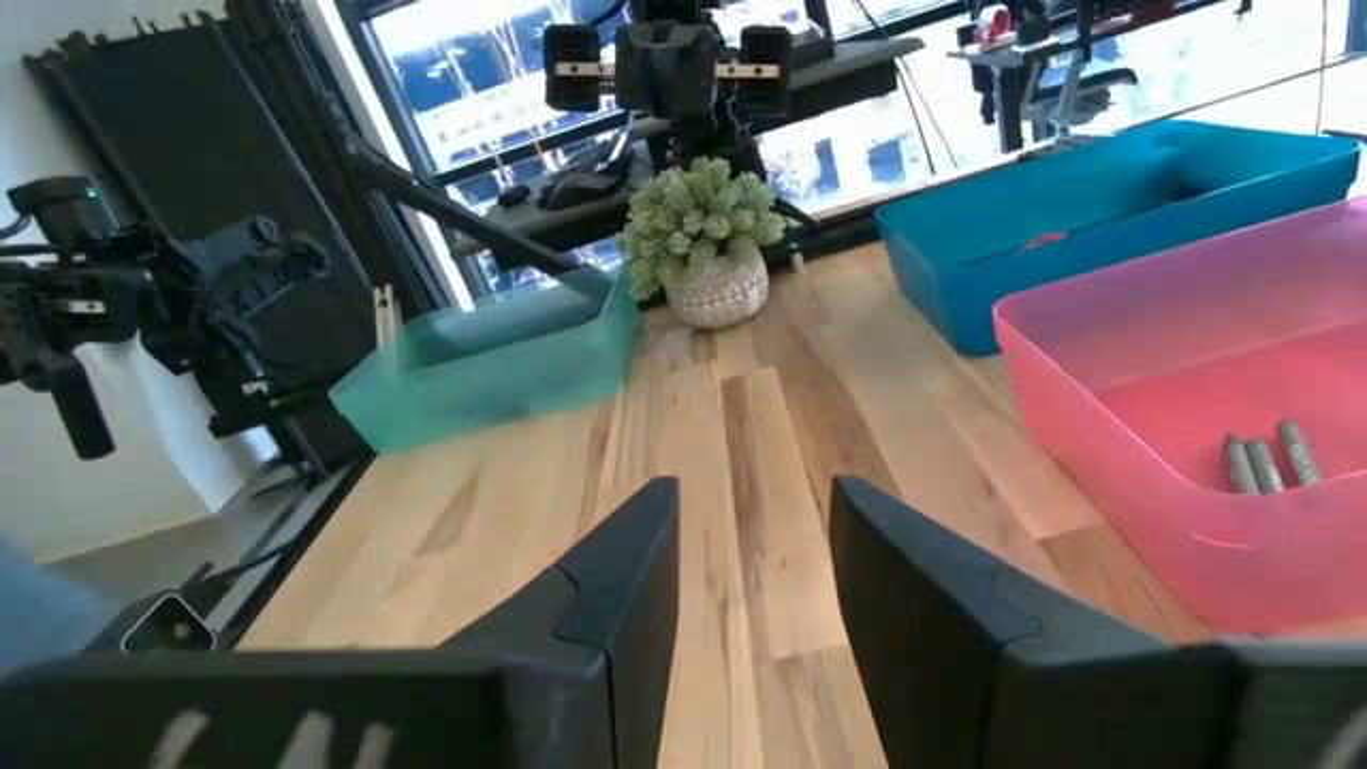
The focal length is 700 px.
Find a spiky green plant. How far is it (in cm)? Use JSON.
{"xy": [705, 221], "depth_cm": 57.3}
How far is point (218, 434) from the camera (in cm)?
79.7
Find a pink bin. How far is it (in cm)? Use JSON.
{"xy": [1192, 344], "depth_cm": 37.8}
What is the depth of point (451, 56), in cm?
287.9
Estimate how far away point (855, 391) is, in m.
0.464
